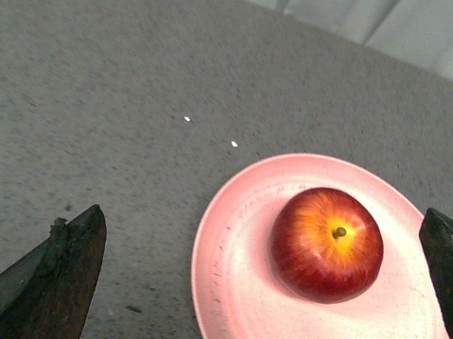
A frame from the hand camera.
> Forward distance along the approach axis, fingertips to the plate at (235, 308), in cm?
10.0 cm
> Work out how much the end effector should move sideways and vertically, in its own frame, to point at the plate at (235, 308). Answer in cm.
Left: 0.2 cm, down: 16.7 cm
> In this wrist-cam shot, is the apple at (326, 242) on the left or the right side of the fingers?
Right
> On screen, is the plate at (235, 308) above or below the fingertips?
Below
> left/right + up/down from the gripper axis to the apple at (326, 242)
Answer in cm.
Right: 5.7 cm, down: 10.7 cm
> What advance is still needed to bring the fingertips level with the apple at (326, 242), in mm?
105 mm
